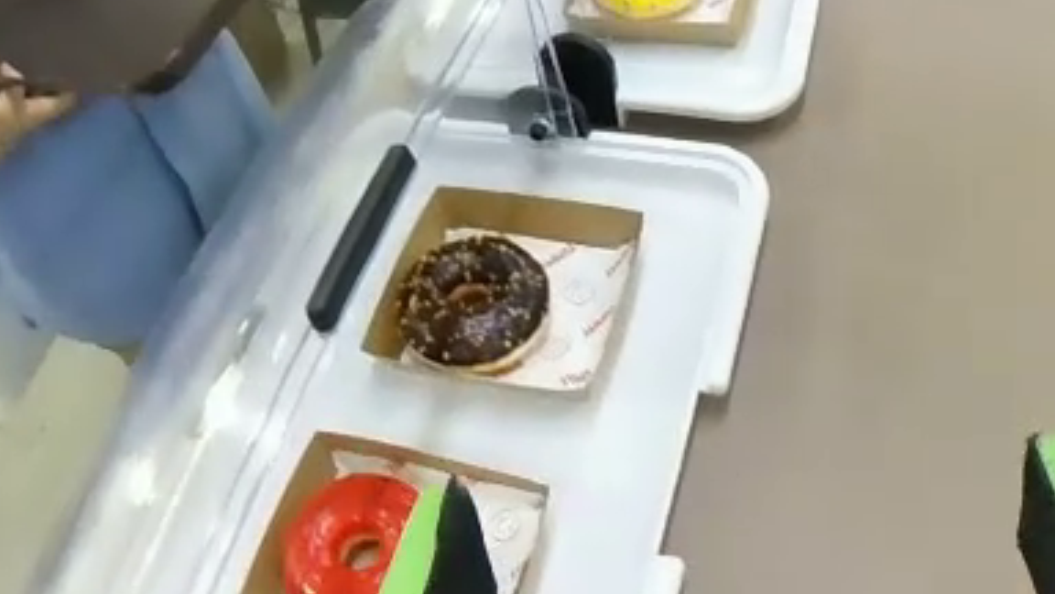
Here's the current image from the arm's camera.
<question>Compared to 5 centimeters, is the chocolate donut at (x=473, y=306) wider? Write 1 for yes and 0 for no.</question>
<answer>1</answer>
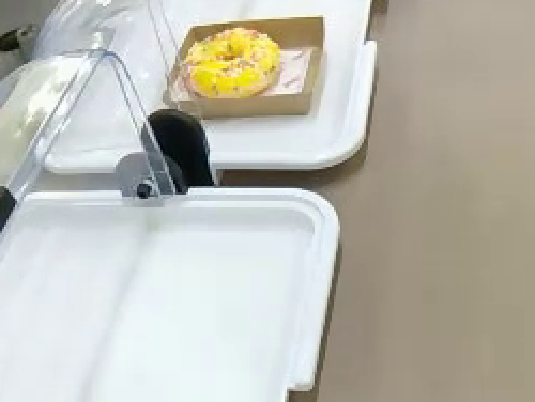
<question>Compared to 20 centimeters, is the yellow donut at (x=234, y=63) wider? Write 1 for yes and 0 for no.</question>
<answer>0</answer>
